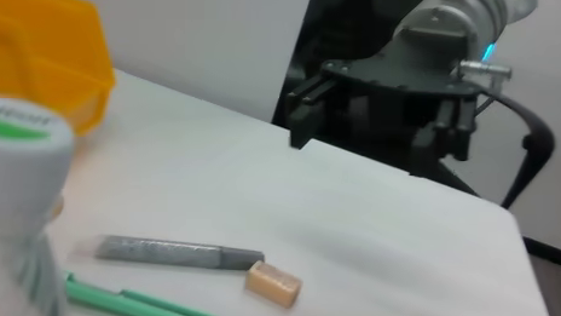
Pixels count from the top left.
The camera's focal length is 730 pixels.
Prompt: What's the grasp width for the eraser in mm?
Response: 19

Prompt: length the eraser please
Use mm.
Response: 33

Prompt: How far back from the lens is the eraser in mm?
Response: 466

